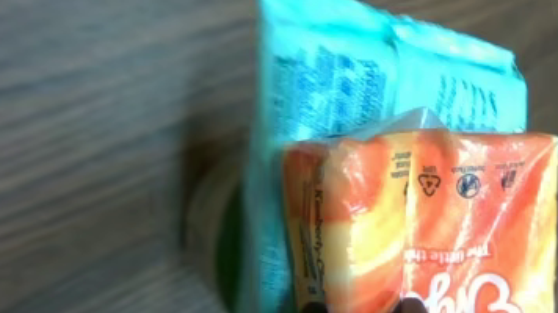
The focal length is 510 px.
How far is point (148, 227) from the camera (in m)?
0.191
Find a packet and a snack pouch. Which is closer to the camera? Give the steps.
Packet: at (420, 207), depth ≈ 9.3 cm
Snack pouch: at (358, 63), depth ≈ 11.5 cm
Depths: 9.3 < 11.5
Answer: packet
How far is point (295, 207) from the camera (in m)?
0.097
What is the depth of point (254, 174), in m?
0.111
